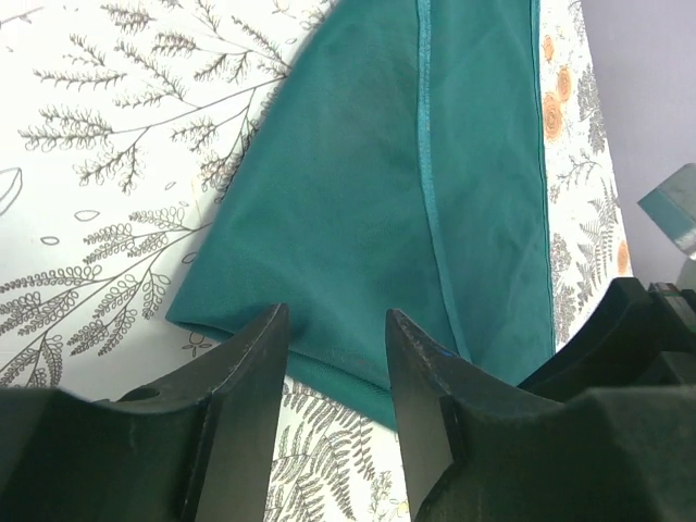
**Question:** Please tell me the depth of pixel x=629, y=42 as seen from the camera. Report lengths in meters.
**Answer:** 0.414 meters

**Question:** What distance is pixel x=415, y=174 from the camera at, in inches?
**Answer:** 9.4 inches

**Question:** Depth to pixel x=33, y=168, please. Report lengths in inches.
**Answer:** 5.0 inches

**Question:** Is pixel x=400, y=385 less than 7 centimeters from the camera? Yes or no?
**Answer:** no

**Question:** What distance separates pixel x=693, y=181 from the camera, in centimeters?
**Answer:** 15.6 centimeters

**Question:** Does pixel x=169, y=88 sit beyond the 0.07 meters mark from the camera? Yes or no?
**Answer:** yes

